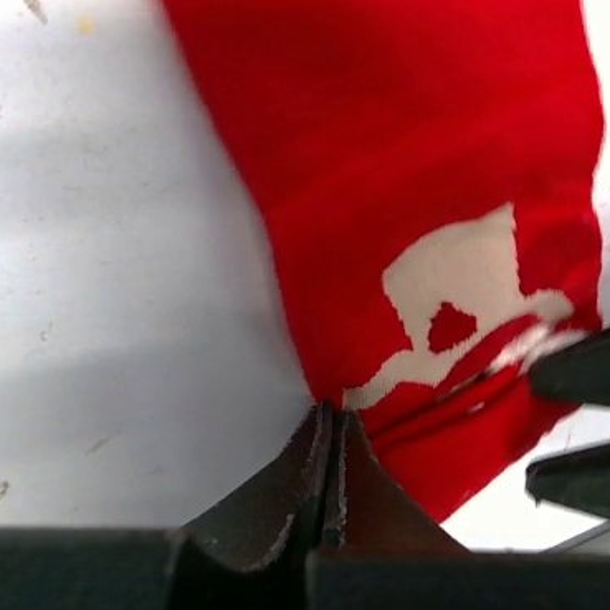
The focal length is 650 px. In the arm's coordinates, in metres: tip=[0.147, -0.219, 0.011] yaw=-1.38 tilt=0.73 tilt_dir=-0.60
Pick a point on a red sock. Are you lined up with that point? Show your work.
Red sock: at (399, 161)
Spot straight below the gripper: (322, 410)
Offset right in the picture ≈ 0.018 m
Offset up in the picture ≈ 0.058 m
Picture right, in the arm's axes = (cos(yaw), sin(yaw)) = (cos(-1.38), sin(-1.38)) = (0.190, -0.982)
Picture up, in the arm's axes = (-sin(yaw), cos(yaw)) = (0.982, 0.190)
Move = offset right * picture right + offset up * picture up = 0.018 * (0.190, -0.982) + 0.058 * (0.982, 0.190) = (0.060, -0.007) m
Target = tip + move = (0.147, -0.219) + (0.060, -0.007) = (0.207, -0.226) m
Length of the move = sqrt(0.060^2 + (-0.007)^2) = 0.060 m
Lined up (within 0.02 m)? 0.060 >= 0.02, so no
